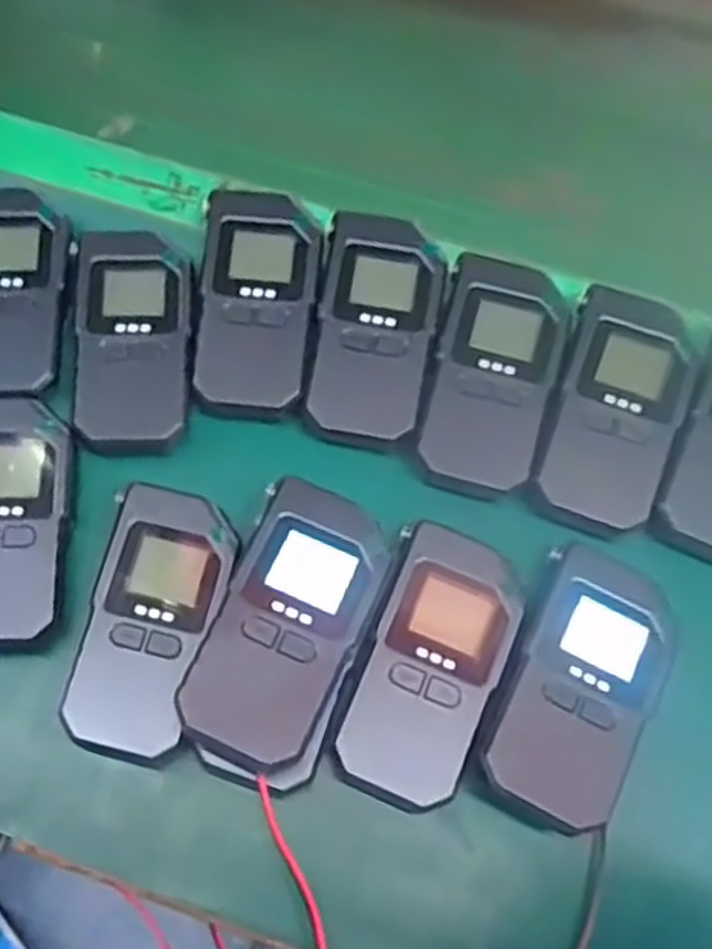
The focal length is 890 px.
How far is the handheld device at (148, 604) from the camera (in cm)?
39.1
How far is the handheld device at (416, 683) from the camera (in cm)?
38.3
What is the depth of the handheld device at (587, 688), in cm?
37.0
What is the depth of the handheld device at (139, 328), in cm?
44.4
